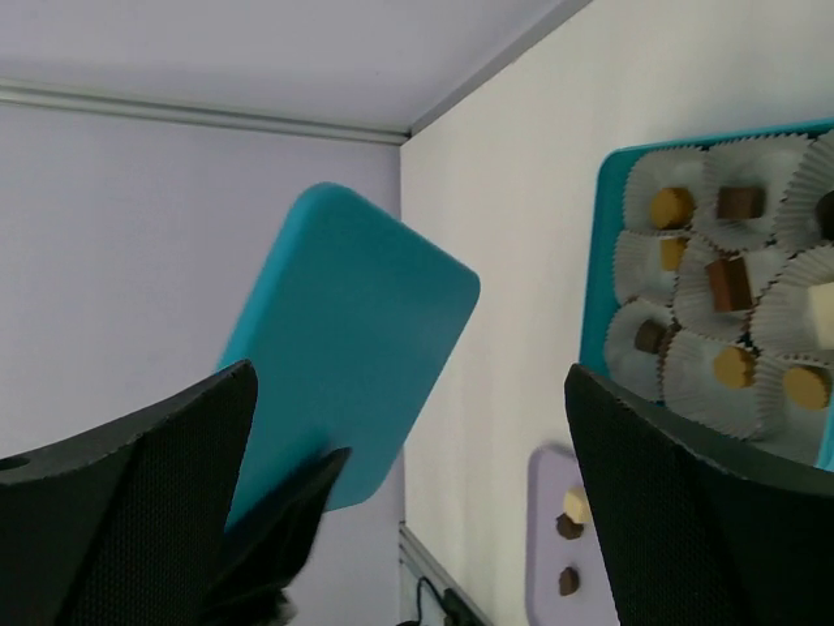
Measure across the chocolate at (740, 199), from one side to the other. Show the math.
Actual span ≈ 2.0 cm
Opposite edges: (740, 187), (740, 219)
Span in the image = 219 − 187 = 32 px
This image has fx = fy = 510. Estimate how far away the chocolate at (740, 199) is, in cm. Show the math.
Distance from the camera = focal length × actual span ÷ span in the image = 510 × 2.0 ÷ 32 = 31.9 cm
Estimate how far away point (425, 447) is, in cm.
84.2
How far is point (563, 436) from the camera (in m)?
0.51
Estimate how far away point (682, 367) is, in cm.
36.2
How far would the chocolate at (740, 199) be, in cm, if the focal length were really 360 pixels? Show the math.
Distance from the camera = focal length × actual span ÷ span in the image = 360 × 2.0 ÷ 32 = 22.5 cm
